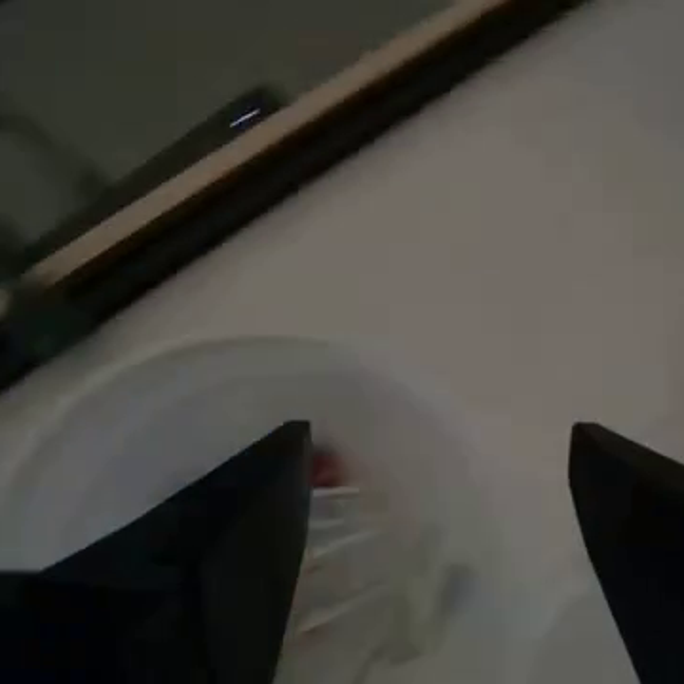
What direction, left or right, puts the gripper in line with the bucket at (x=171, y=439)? left
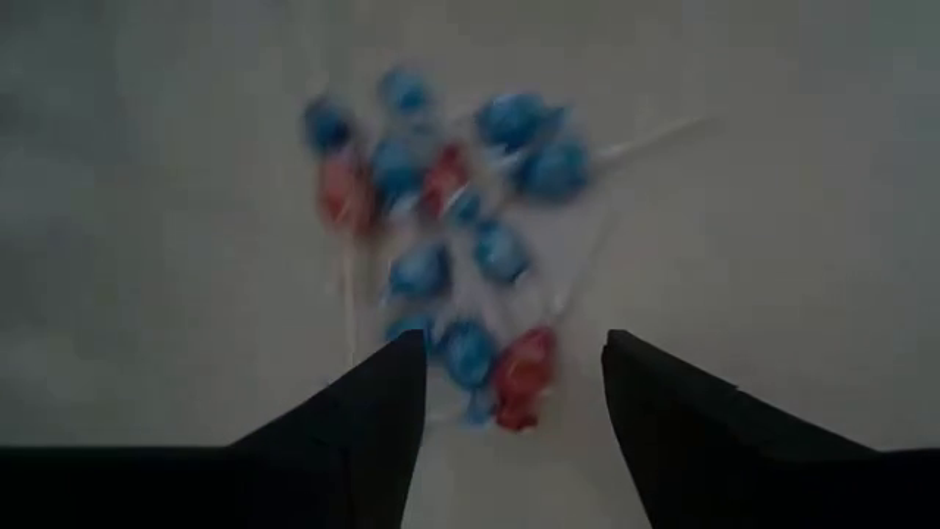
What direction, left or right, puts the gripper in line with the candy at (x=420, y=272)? left
